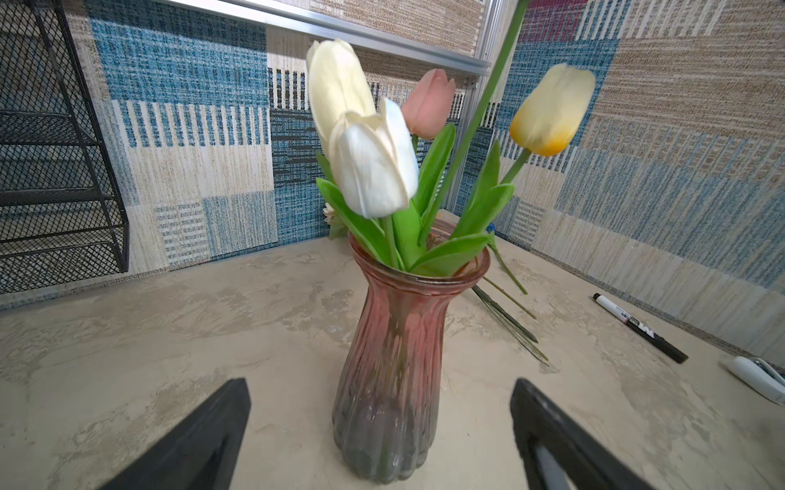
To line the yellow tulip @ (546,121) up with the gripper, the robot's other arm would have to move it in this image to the left.
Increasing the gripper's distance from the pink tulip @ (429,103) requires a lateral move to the left.
